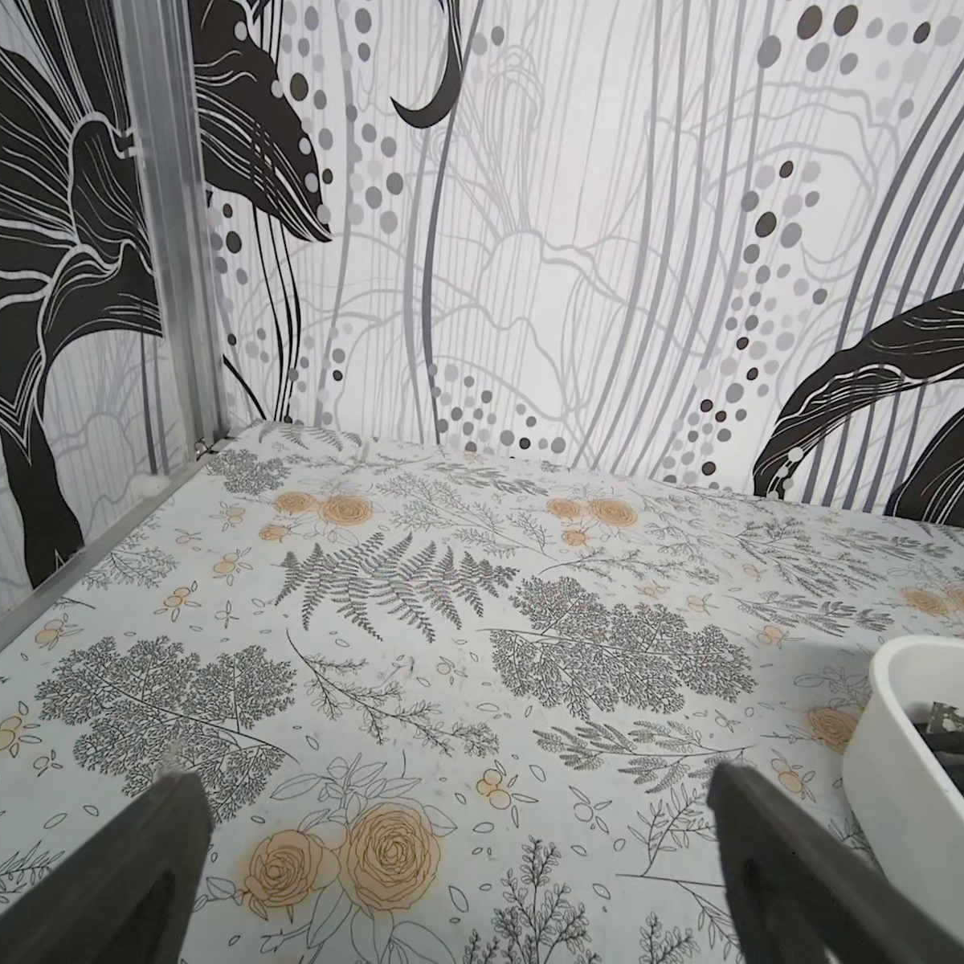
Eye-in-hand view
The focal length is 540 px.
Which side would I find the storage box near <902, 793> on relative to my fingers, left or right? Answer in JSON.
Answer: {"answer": "right"}
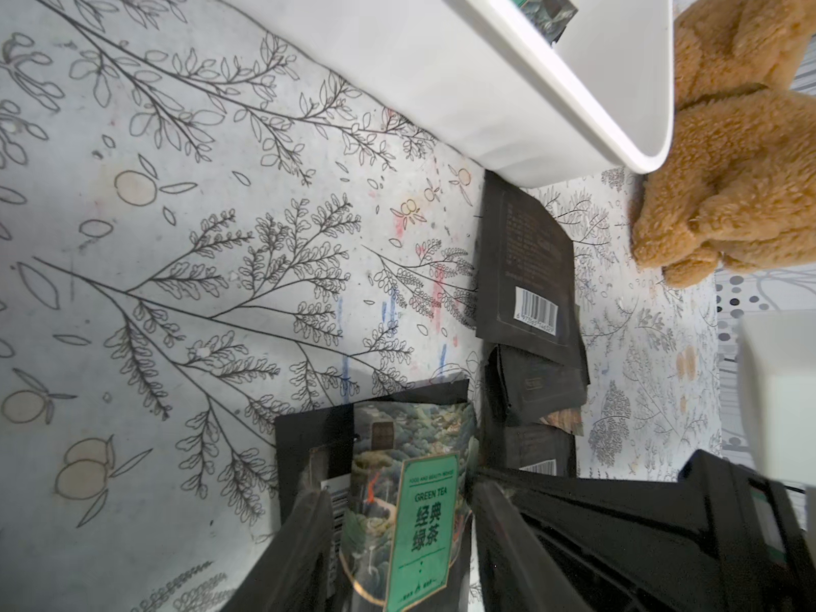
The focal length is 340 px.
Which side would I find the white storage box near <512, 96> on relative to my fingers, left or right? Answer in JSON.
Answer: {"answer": "right"}
